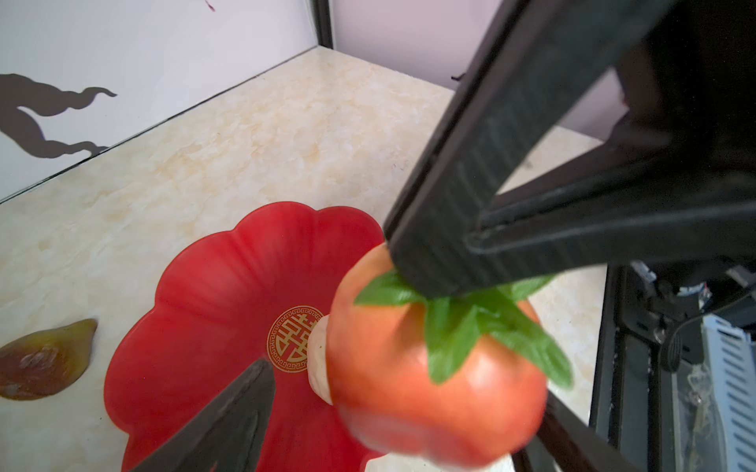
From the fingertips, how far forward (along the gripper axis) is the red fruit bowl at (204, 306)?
The forward distance from the fingertips along the approach axis to the red fruit bowl at (204, 306) is 13.4 centimetres.
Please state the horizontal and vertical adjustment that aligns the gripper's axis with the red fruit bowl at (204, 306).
To center the red fruit bowl at (204, 306) on the tool axis, the gripper moves 17.1 centimetres left and 9.3 centimetres down.
